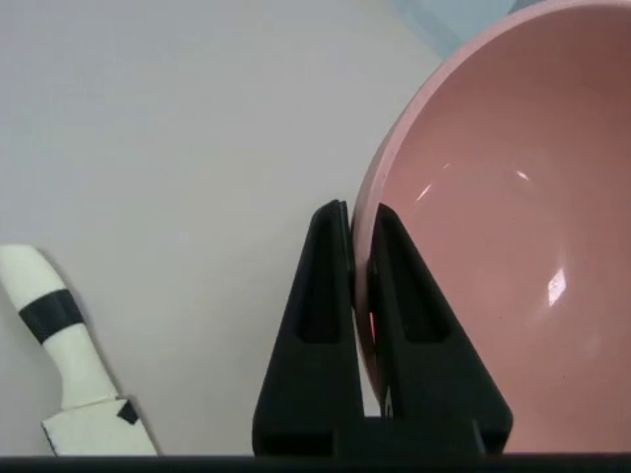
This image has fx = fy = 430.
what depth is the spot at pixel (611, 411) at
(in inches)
~5.6 inches
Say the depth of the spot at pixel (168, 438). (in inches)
~10.2 inches
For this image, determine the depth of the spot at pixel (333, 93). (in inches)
~20.3 inches
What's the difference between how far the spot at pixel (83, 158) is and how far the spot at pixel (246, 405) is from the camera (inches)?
~2.9 inches
